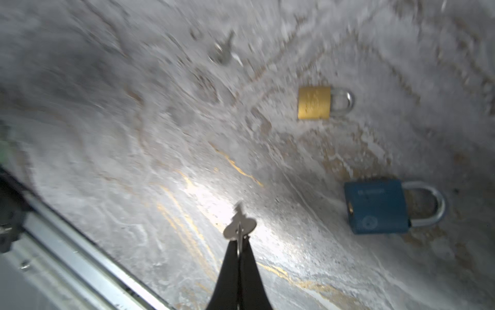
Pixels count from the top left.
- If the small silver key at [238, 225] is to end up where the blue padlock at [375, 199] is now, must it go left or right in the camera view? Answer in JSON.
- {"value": "right"}
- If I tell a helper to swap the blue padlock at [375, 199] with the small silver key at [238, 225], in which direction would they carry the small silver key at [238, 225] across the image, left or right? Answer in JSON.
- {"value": "right"}
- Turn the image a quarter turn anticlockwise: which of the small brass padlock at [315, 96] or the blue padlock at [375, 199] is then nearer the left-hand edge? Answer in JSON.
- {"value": "the small brass padlock"}
